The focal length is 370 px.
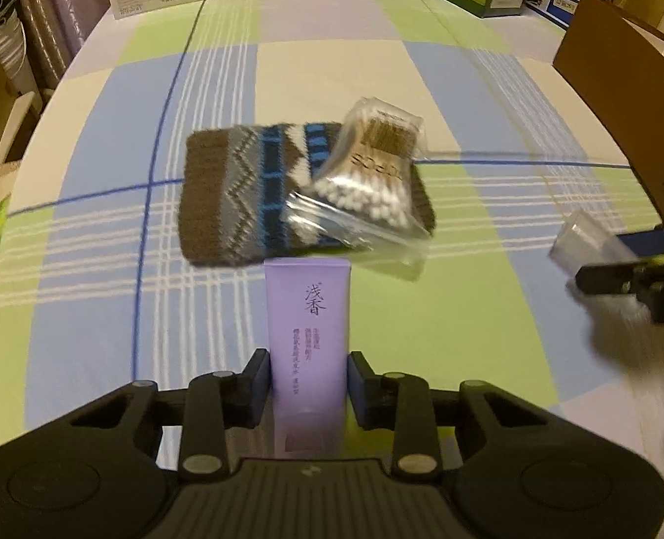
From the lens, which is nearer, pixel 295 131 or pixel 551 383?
pixel 551 383

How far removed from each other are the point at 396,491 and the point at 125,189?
230mm

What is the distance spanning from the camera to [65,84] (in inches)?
10.26

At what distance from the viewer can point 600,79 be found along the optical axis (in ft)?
0.913

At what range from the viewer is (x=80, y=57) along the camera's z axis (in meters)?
0.285

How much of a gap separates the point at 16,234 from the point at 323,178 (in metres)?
0.215

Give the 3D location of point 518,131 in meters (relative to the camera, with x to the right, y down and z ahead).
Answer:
(0.159, -0.116, 0.268)

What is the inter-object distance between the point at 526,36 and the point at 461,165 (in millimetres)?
331

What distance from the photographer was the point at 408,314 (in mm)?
186

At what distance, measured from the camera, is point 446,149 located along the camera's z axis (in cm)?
24.6

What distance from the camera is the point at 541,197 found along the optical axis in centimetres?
23.5

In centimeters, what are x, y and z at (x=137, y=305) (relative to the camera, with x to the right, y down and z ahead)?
(-10.3, 1.9, 17.5)

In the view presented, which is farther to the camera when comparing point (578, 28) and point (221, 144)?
point (578, 28)

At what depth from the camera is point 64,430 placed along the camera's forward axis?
58mm

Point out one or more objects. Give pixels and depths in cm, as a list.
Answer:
- knitted pouch [261, 194]: 18.8 cm
- tube [309, 351]: 13.1 cm
- cotton-swab bag [364, 174]: 17.9 cm

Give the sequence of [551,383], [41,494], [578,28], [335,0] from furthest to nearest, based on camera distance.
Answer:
[335,0], [578,28], [551,383], [41,494]

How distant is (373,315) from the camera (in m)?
0.184

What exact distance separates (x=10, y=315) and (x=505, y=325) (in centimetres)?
29.4
